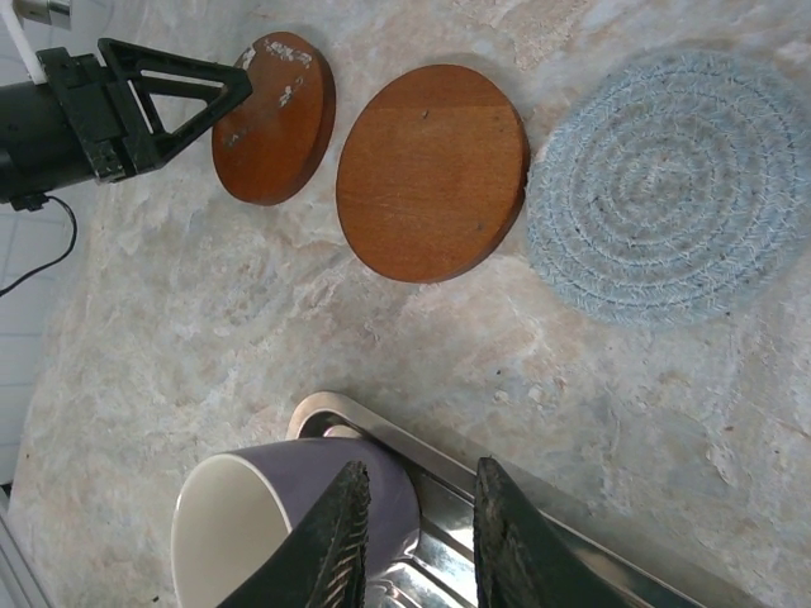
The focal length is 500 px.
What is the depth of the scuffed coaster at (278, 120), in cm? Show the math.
Real size ≈ 10.6 cm
Opposite edges: (247, 201), (305, 40)
Size in pixels = √((305 - 247)² + (201 - 40)²) = 171 px
Depth = focal length · real size / size in pixels = 500 · 10.6 / 171 = 31.0 cm
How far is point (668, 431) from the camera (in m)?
0.19
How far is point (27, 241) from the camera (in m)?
0.54
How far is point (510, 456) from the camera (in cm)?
22.6
